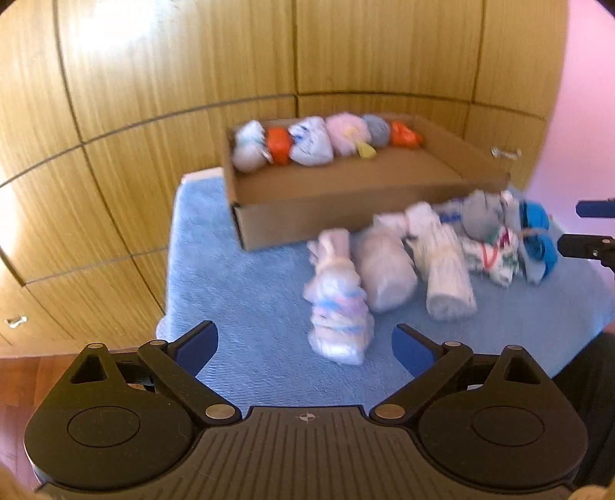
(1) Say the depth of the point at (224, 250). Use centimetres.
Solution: 25.0 cm.
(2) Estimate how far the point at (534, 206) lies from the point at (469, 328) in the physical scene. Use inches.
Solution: 6.2 in.
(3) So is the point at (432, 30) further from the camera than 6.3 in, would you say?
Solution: Yes.
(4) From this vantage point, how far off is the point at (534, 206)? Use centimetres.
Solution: 22.3 cm.
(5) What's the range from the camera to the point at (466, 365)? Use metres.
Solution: 0.077 m.
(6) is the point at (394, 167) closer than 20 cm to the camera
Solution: No.
